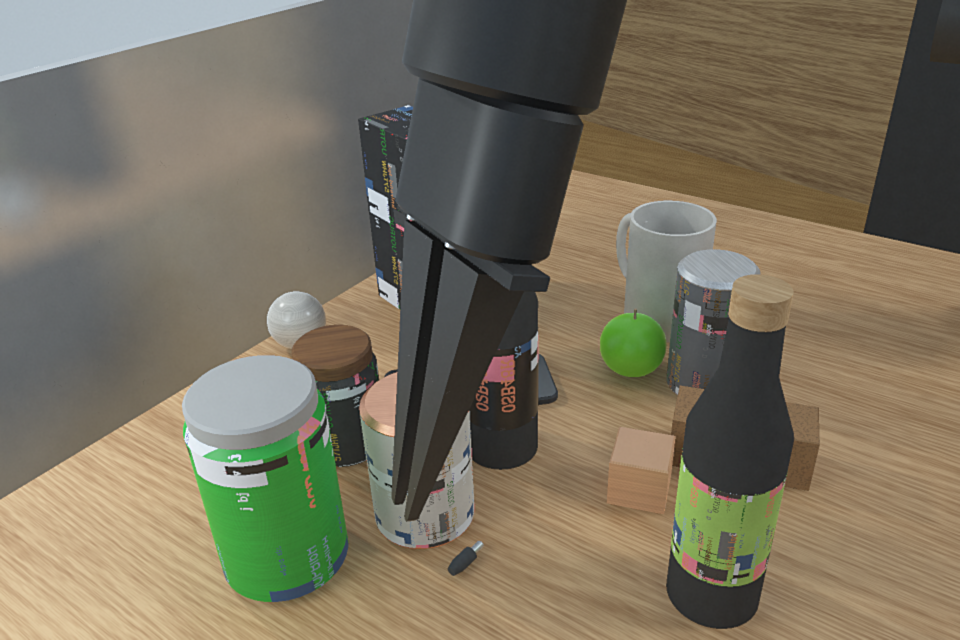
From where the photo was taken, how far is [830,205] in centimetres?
301.4

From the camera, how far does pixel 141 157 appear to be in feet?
3.001

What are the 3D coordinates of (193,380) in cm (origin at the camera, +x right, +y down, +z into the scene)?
(-37.4, 7.9, 106.6)

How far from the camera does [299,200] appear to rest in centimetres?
112.8

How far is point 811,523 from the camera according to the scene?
1.937 ft

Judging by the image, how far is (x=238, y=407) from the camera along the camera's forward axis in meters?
0.489

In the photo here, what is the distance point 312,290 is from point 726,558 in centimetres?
83.7

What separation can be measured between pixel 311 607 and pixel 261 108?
0.688 m

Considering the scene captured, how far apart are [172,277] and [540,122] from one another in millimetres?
830

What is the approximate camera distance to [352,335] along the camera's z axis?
0.640 m

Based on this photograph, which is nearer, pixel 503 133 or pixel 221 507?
pixel 503 133

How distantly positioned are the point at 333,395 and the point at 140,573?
181 mm

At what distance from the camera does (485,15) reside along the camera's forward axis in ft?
0.836

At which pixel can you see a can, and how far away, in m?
(702, 314), 0.663 m

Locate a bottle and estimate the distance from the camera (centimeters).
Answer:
[734, 465], 44.8 centimeters

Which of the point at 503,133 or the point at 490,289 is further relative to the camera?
the point at 490,289

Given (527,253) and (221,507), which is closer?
(527,253)

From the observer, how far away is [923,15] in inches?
57.95

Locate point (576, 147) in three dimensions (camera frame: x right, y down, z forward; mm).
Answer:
(33, -59, 279)
